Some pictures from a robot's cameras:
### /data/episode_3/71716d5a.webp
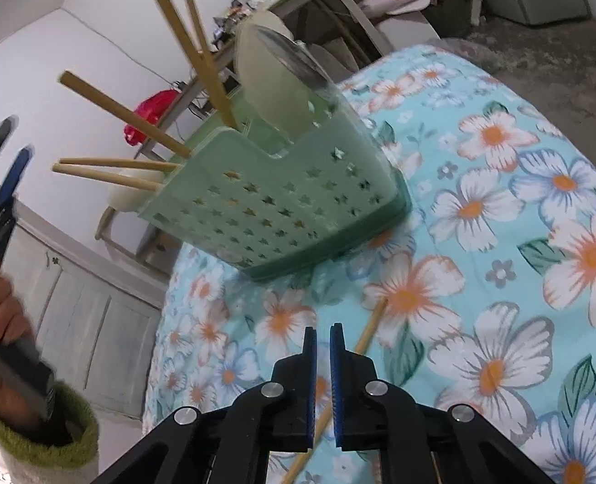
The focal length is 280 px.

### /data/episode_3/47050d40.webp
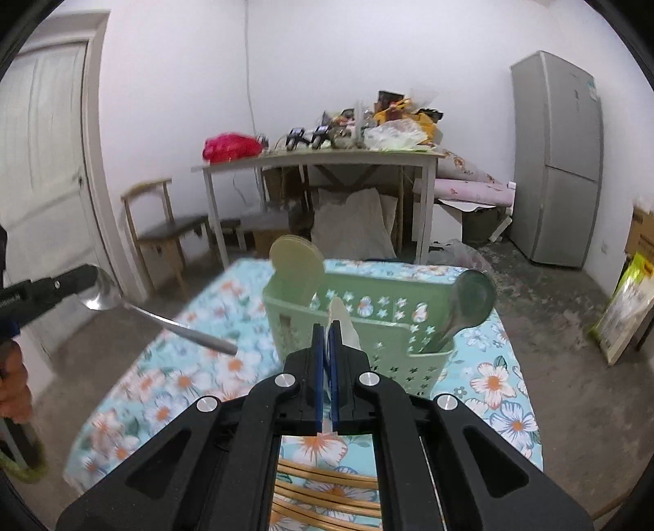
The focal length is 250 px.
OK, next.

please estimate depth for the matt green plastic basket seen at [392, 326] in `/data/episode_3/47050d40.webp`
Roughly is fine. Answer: 18 centimetres
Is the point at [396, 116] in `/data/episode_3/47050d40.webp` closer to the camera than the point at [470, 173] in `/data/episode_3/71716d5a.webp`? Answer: No
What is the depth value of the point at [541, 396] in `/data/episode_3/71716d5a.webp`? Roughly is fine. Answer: 8 centimetres
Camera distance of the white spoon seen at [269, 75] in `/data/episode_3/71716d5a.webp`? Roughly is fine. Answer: 12 centimetres
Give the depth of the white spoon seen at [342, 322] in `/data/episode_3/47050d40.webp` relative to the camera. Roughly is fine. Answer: 12 centimetres
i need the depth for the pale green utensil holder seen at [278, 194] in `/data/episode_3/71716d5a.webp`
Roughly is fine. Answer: 19 centimetres
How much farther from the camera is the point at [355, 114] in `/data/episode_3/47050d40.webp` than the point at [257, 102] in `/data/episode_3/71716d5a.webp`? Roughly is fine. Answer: 114 centimetres
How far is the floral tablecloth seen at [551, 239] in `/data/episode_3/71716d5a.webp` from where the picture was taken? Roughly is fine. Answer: 11 centimetres
